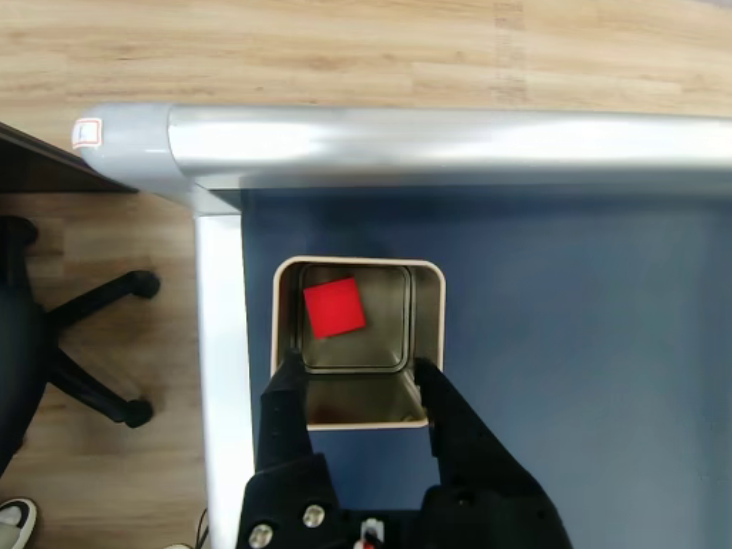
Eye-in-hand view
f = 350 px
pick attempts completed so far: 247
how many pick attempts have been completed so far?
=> 247 pick attempts have been completed so far.
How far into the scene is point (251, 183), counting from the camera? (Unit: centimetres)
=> 15.7
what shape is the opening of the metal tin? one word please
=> square
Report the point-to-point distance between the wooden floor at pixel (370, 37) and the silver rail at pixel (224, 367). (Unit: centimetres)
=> 88.4
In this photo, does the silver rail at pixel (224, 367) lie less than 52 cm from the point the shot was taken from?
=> Yes.
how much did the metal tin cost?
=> i can't tell what the tin cost from a photo.
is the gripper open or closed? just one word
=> open
